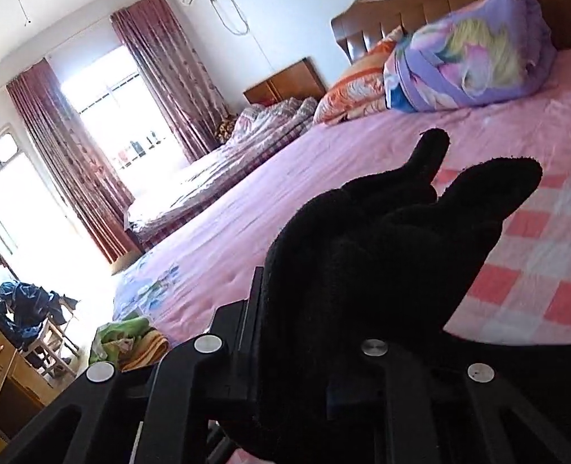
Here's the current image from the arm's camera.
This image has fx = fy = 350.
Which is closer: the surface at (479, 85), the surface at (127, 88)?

surface at (479, 85)

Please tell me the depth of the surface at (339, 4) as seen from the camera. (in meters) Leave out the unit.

1.98

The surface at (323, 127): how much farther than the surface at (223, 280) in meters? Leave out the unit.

0.90

